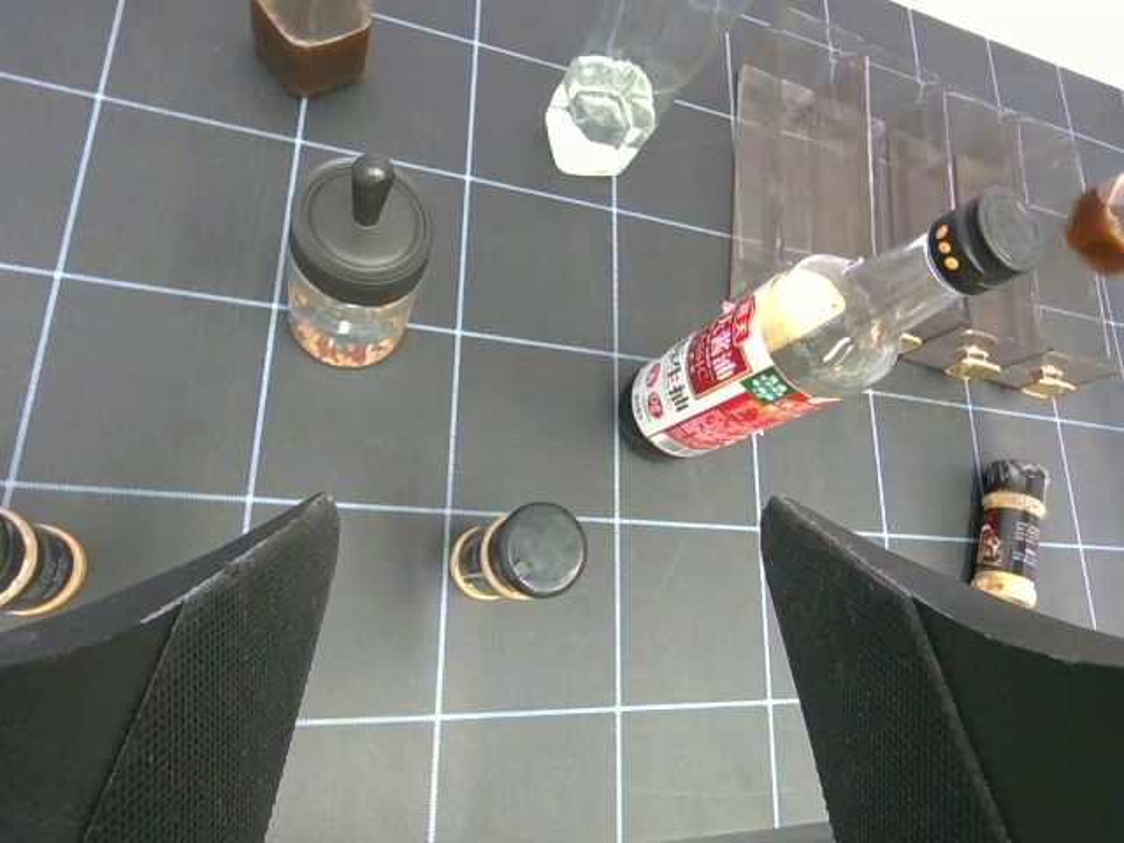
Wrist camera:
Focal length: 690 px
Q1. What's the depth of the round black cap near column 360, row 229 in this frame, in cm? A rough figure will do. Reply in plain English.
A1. The round black cap near column 360, row 229 is at a depth of 29 cm.

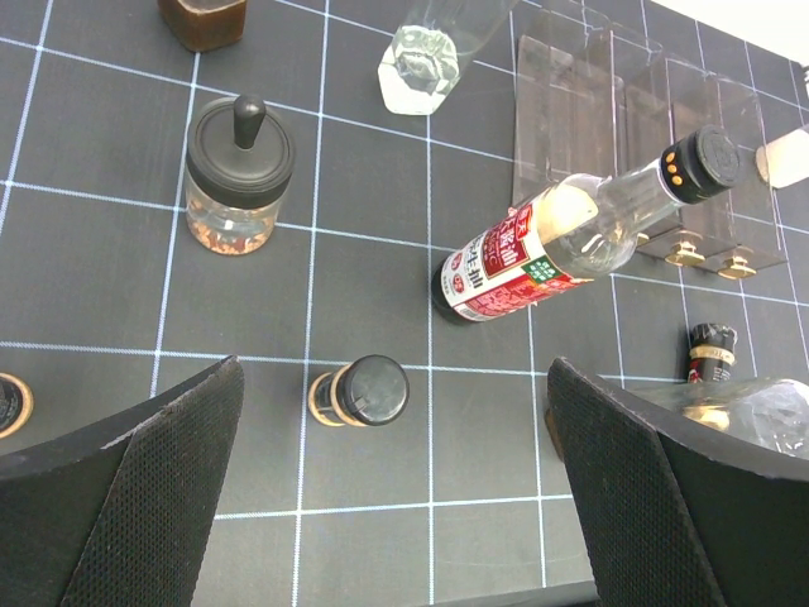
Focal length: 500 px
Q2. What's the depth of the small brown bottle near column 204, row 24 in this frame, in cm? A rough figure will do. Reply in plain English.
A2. The small brown bottle near column 204, row 24 is at a depth of 37 cm.

